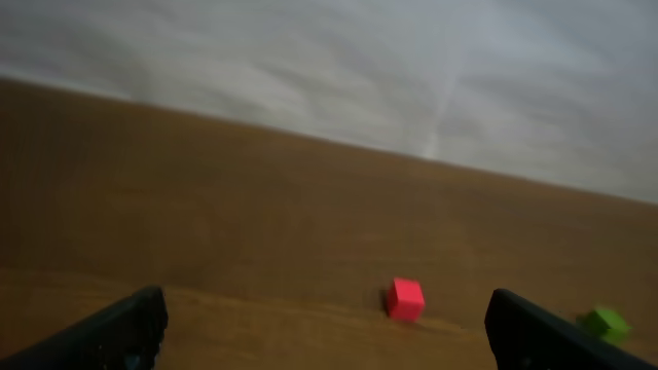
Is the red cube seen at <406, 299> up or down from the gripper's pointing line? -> down
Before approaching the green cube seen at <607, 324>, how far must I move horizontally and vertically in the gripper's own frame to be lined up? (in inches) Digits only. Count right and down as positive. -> (11.1, 8.1)
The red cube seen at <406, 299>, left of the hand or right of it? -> right
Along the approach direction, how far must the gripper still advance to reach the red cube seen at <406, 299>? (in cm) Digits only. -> 16.0
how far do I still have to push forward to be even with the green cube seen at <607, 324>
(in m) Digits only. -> 0.188
